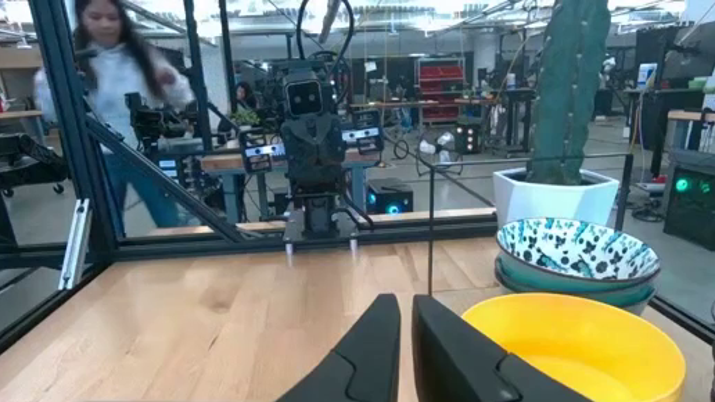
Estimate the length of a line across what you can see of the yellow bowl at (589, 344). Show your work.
True size ≈ 12.1 cm
Opposite edges: (499, 297), (679, 392)
Size in pixels = √((679 − 499)² + (392 − 297)²) = 204 px
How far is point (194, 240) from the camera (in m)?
0.891
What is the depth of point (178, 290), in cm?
69.1
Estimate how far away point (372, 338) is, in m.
0.081
